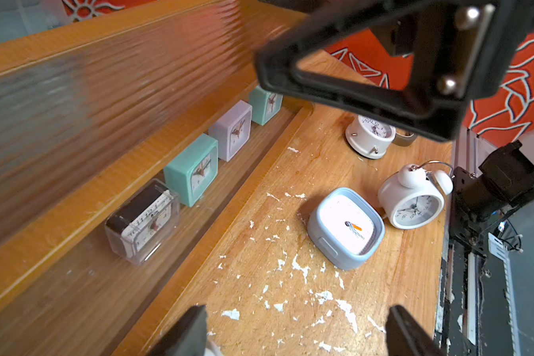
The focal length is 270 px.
1. Sideways direction to move the gripper toward the tiny square clock @ (192, 170)?
left
2. For the teal clock @ (263, 105) to reach the tiny square clock @ (192, 170), which depth direction relative to the camera is needed: farther or closer?
closer
3. Looking at the picture, is the teal clock @ (263, 105) to the right or to the left of the fingertips?
left
4. In the photo, compared with the teal clock @ (263, 105), is the tiny square clock @ (192, 170) down or up?
down
